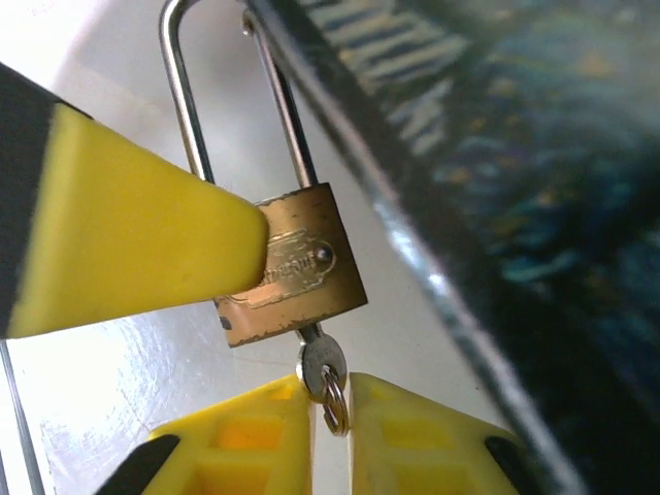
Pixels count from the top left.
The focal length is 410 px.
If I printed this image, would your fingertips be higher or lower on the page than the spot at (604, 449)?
higher
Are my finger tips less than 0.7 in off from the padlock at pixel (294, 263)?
no
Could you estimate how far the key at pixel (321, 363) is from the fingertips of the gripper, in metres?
0.011
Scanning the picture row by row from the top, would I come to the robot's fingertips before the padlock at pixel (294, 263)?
no
